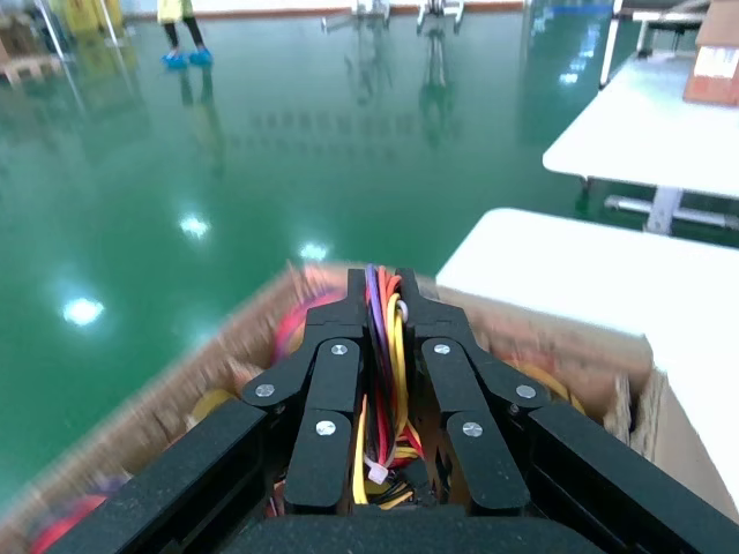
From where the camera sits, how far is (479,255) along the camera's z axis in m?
0.880

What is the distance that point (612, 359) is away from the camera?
299 mm

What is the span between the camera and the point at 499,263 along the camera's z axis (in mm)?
860

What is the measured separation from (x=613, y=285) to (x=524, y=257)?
0.476 feet

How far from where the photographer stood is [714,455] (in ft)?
1.782

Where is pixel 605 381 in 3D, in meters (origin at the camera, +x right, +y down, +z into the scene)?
(0.139, 0.062, 0.300)

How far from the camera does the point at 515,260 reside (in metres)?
0.861

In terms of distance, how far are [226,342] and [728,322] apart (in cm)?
70.4

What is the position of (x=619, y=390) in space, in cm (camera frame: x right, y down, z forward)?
(14.2, 6.5, 28.9)

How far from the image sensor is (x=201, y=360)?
0.325 meters

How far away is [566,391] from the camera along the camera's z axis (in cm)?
31.0

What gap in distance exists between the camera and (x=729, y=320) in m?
0.715

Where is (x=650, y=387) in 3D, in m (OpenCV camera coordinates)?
(0.155, 0.061, 0.280)

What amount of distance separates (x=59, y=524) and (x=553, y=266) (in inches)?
30.41

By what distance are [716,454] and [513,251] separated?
0.434 meters

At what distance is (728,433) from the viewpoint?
22.19 inches

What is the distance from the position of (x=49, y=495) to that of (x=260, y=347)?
150 millimetres
